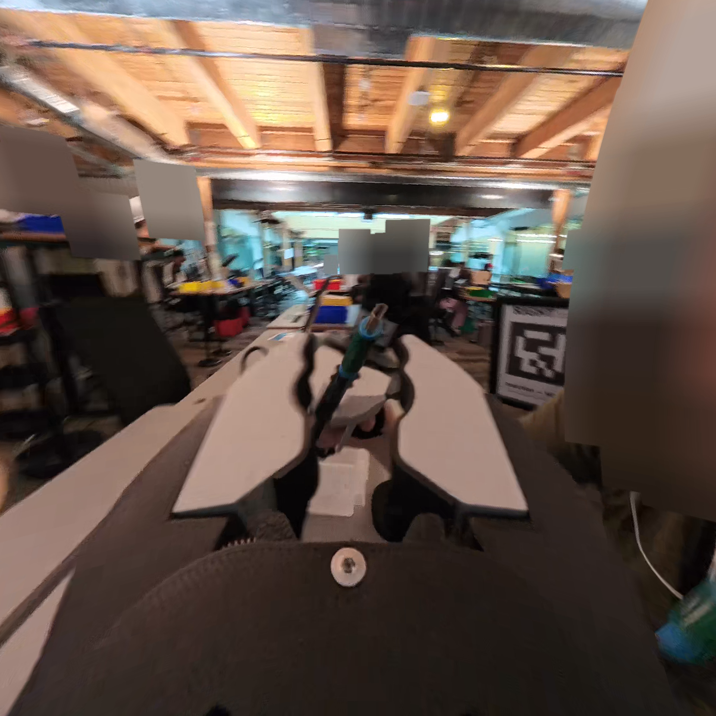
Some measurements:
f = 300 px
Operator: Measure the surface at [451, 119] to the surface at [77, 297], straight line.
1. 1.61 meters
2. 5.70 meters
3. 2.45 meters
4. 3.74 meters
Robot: 2
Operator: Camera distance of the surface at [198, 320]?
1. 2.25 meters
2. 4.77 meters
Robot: 2
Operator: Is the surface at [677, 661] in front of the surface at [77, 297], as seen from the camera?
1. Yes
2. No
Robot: 1
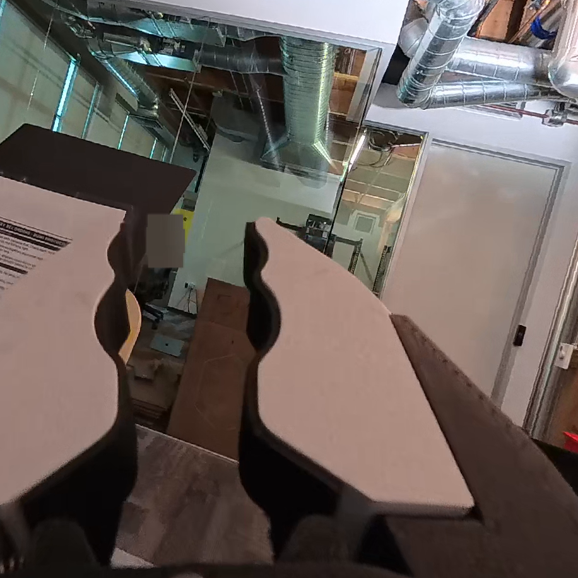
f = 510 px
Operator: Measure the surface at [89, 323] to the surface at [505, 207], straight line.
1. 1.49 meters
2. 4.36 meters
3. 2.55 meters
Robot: 2
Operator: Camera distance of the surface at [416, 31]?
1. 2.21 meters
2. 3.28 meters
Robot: 2
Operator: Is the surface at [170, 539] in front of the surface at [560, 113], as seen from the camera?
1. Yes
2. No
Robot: 1
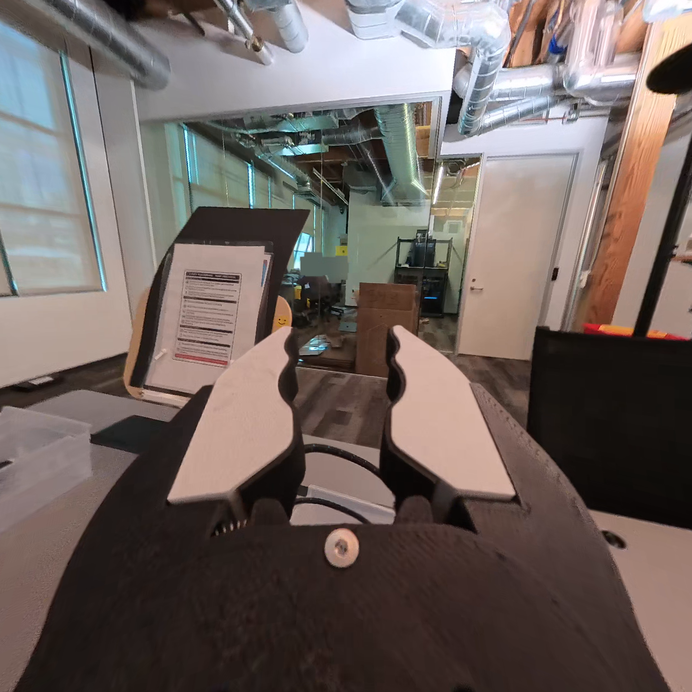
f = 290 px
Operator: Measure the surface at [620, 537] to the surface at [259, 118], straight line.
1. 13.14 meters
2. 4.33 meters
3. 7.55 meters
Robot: 2
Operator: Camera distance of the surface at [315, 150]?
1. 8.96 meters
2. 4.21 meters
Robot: 2
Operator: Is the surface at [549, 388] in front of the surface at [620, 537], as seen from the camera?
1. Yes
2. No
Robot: 2
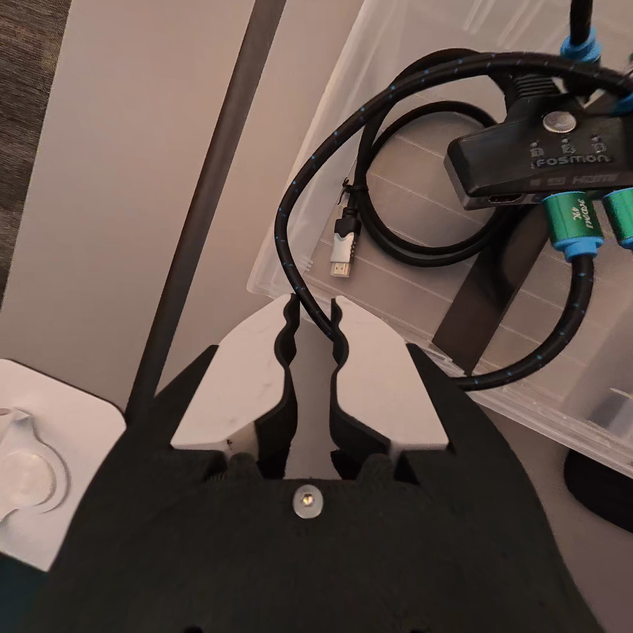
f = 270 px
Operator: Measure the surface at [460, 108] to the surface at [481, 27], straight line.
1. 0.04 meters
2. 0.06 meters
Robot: 2
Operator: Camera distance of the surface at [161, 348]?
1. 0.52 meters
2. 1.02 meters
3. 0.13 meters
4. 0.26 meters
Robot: 4
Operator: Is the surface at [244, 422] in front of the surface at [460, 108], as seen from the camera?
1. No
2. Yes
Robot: 2
